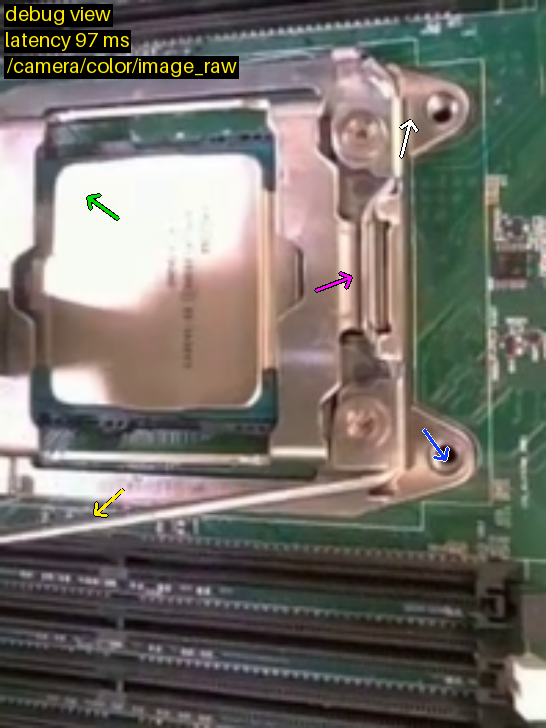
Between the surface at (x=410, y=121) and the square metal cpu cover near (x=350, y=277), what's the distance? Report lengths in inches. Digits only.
1

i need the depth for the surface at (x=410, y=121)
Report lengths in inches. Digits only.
6

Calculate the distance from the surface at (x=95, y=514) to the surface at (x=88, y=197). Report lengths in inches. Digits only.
2

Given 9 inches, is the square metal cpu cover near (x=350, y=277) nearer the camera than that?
yes

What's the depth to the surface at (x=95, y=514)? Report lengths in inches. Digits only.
6

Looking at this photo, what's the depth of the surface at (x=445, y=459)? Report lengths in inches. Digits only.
6

